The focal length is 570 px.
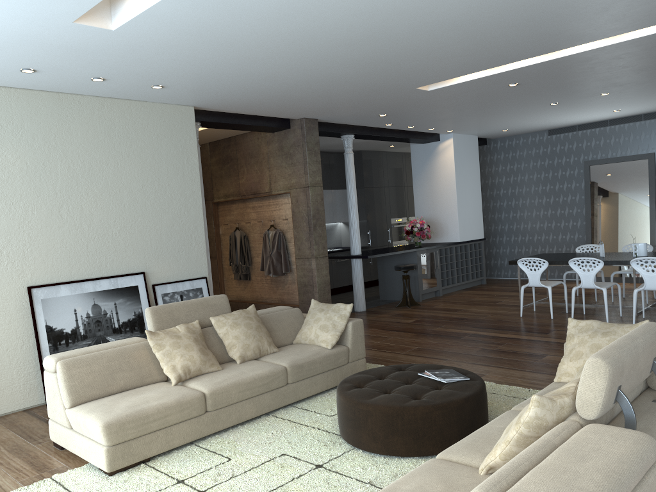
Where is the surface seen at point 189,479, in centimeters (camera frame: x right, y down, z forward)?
(-85, 144, 350)

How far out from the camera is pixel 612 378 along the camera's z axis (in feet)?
7.17

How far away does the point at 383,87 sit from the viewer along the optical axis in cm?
644

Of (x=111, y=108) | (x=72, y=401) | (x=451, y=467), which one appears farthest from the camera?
(x=111, y=108)

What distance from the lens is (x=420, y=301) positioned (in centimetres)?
993

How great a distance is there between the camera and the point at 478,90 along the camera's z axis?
23.0 ft

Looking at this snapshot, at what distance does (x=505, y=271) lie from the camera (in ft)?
39.9

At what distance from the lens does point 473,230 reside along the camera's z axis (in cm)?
1117

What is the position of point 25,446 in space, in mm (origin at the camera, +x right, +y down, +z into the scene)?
(-2302, 1531, 4330)

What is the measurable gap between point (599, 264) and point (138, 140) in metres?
5.70

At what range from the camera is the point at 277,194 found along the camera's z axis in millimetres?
8486

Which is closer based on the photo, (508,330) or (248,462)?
(248,462)

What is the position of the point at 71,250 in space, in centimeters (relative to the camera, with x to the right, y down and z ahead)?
(-254, 4, 563)

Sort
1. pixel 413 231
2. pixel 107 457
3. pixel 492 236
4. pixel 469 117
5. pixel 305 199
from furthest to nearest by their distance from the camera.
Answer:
pixel 492 236 > pixel 413 231 > pixel 469 117 > pixel 305 199 > pixel 107 457

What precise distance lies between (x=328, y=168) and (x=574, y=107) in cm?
507

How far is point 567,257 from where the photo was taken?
8275 millimetres

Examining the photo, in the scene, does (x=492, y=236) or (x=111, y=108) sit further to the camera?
(x=492, y=236)

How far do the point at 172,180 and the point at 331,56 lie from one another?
246 centimetres

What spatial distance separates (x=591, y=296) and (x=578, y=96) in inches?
126

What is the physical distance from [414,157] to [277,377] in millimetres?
7634

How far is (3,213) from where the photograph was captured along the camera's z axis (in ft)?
17.1

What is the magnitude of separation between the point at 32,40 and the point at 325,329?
3289mm

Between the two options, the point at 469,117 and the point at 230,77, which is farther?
the point at 469,117
